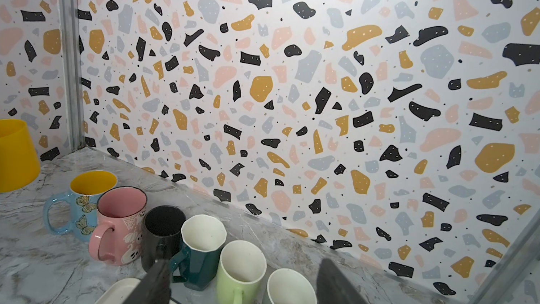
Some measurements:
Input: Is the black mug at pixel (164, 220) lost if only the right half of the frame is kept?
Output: yes
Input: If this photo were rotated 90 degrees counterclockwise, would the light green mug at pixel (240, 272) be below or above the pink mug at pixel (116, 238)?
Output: above
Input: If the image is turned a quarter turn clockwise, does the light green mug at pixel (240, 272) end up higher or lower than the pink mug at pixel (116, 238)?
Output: lower
